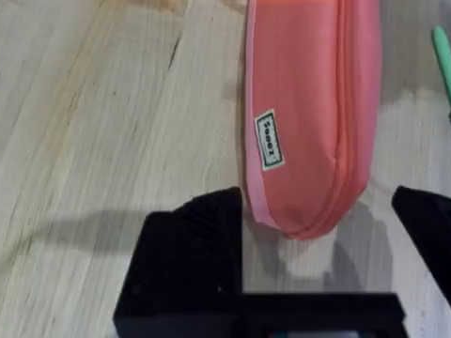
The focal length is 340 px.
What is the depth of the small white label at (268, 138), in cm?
23.3
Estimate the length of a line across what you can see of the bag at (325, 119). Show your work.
True size ≈ 8.7 cm
Edge pixels: (245, 119), (375, 119)
Size in the image = 375 - 245 = 130 px
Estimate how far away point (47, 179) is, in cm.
23.7
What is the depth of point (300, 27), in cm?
21.4
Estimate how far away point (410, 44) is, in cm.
31.4
